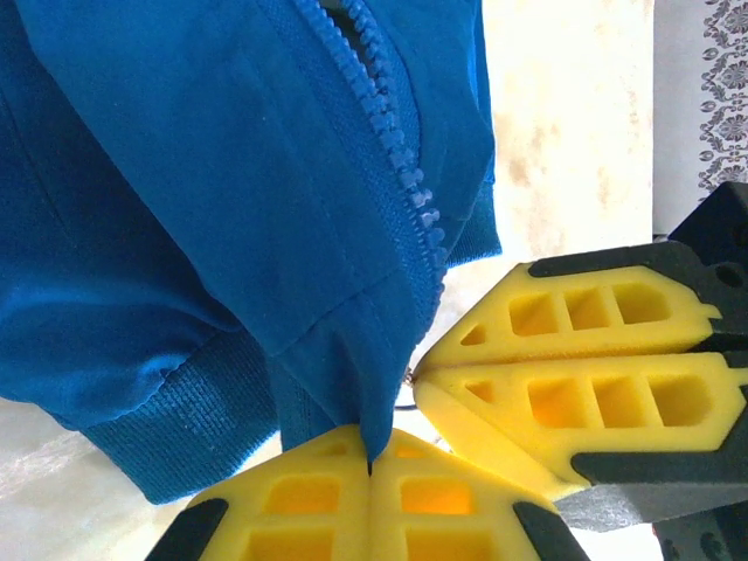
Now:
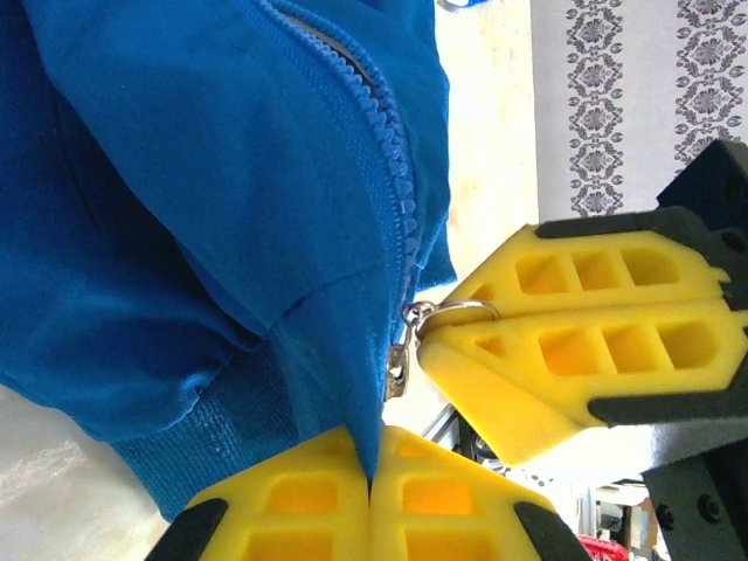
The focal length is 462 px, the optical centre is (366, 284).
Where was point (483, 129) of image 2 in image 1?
[568, 58]
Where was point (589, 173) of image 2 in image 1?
[727, 92]
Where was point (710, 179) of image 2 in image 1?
moved
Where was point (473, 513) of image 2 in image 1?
on the gripper
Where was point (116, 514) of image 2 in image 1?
[119, 500]
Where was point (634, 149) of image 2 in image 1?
out of view
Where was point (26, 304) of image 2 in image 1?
out of view
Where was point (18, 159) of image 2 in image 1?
out of view
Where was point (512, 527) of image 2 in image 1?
on the gripper
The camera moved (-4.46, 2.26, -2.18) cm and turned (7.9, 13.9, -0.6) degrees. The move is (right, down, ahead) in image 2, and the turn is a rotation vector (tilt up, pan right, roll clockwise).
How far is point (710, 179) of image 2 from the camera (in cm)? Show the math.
Same point in image 1: it moved, so can't triangulate
Estimated depth ≈ 12.5 cm
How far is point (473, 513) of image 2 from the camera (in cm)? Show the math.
Same point in image 1: it moves with the camera, so can't triangulate
Estimated depth ≈ 6.4 cm
